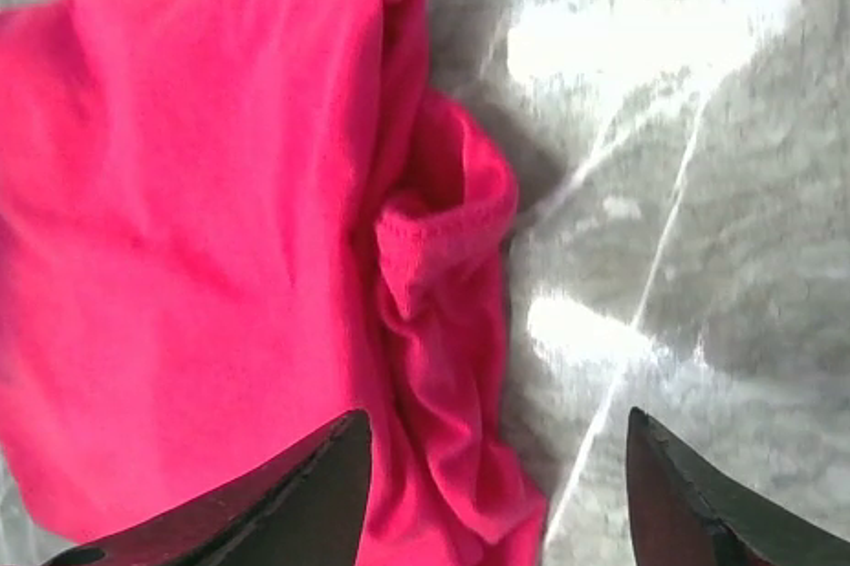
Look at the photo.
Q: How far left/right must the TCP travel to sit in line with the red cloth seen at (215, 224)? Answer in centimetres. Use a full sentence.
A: Laterally, the red cloth lies away from the gripper tips by 7.8 centimetres to the left.
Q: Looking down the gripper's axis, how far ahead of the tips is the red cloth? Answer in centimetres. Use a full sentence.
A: For the fingertips to be even with the red cloth, the arm must advance 6.7 centimetres.
